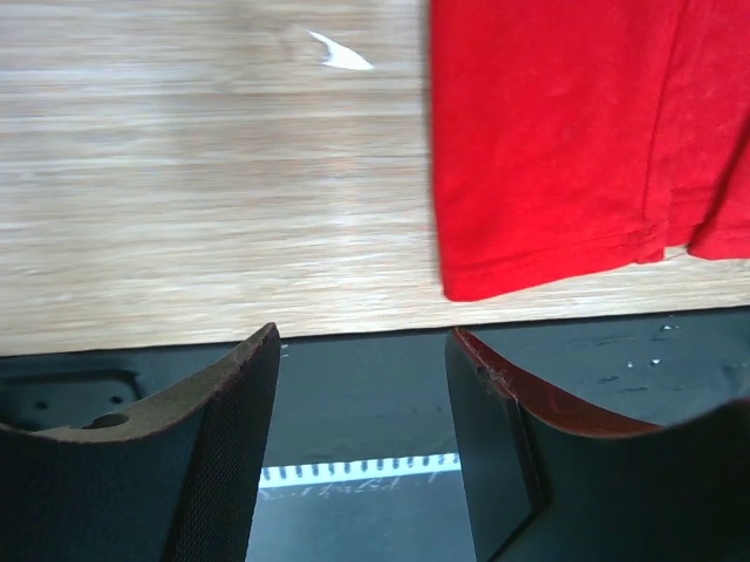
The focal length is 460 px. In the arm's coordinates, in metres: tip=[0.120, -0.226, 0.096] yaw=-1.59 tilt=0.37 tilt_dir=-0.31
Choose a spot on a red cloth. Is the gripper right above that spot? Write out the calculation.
Red cloth: pixel (592, 117)
Spot straight below the gripper: (346, 230)
Offset right in the picture ≈ 0.112 m
Offset up in the picture ≈ 0.053 m
Picture right, in the arm's axes = (cos(yaw), sin(yaw)) = (cos(-1.59), sin(-1.59)) = (-0.019, -1.000)
Picture up, in the arm's axes = (-sin(yaw), cos(yaw)) = (1.000, -0.019)
Move = offset right * picture right + offset up * picture up = 0.112 * (-0.019, -1.000) + 0.053 * (1.000, -0.019) = (0.051, -0.113) m
New position = tip + move = (0.120, -0.226) + (0.051, -0.113) = (0.171, -0.339) m
Length of the move = sqrt(0.051^2 + (-0.113)^2) = 0.124 m
Lined up (within 0.02 m)? 0.124 >= 0.02, so no
